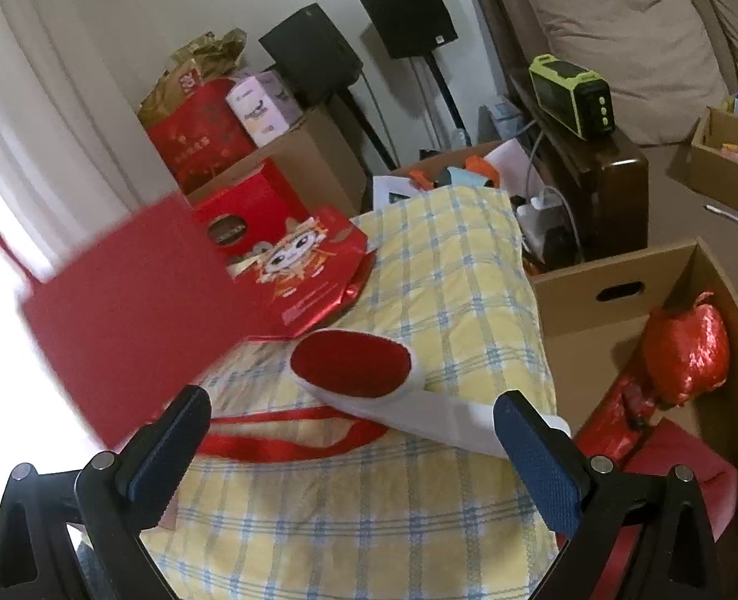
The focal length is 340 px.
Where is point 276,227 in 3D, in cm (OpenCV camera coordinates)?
(-21.6, -16.9, 76.8)

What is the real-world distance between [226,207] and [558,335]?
0.719 metres

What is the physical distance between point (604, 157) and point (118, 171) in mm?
881

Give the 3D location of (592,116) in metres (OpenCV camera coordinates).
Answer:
(0.306, -0.243, 0.340)

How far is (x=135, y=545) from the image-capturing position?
41 mm

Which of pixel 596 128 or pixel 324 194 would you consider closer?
pixel 596 128

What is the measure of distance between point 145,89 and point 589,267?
3.648ft

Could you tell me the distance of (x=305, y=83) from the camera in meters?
0.713

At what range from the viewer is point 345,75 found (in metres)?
0.696

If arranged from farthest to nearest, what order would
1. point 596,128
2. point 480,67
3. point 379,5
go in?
1. point 480,67
2. point 379,5
3. point 596,128

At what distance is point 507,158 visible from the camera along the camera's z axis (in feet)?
2.093

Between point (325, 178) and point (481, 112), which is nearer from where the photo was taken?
point (325, 178)

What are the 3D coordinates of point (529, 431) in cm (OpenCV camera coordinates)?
(4.6, 3.8, 8.6)

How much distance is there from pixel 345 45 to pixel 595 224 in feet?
2.223

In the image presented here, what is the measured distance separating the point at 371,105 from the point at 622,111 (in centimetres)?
77.0

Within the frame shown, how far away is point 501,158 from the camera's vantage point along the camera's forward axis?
643 millimetres

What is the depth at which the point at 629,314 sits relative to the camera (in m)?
0.368

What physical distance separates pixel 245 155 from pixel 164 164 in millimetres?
224

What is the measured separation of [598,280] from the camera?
36.6 cm

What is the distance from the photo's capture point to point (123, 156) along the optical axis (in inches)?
23.19

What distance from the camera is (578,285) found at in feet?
1.239

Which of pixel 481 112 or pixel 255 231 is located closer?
pixel 255 231

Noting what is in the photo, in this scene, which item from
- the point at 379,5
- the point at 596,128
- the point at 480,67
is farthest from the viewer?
the point at 480,67
